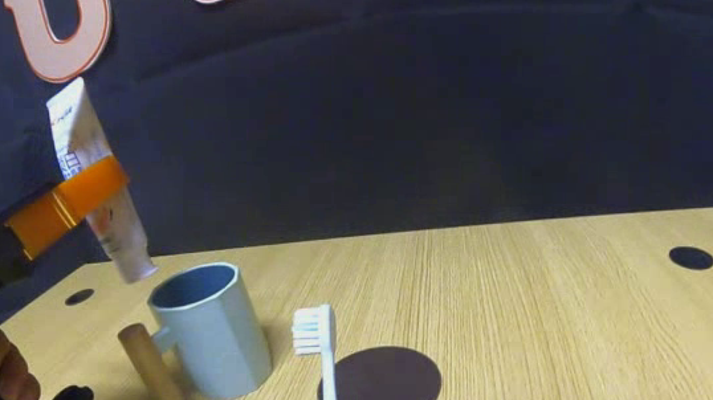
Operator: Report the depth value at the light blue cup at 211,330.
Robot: about 27 centimeters
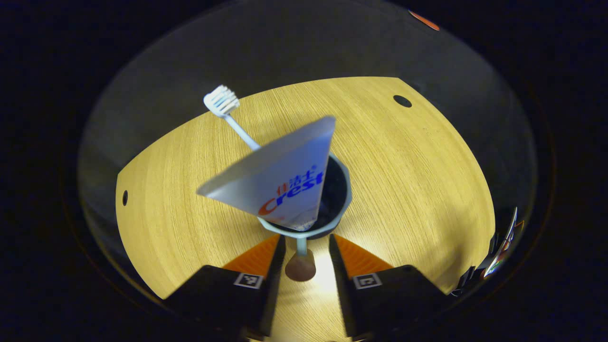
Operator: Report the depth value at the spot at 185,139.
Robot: about 35 centimeters
